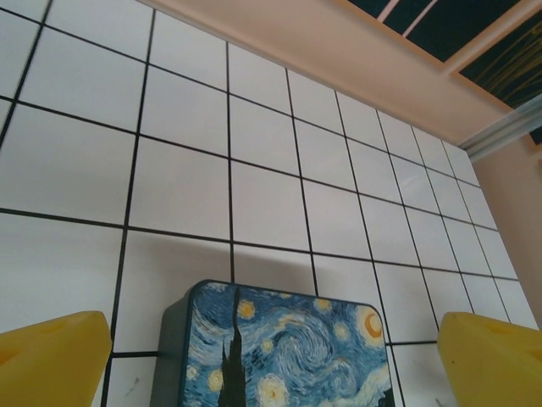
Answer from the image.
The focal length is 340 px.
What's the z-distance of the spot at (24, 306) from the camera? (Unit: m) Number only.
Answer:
0.225
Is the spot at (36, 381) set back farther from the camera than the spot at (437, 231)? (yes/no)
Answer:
no
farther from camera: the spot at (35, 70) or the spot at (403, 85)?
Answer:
spot at (403, 85)
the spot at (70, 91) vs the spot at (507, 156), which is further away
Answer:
spot at (507, 156)
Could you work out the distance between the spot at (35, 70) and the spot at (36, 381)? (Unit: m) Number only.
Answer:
0.327
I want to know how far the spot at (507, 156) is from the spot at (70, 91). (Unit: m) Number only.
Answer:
0.828
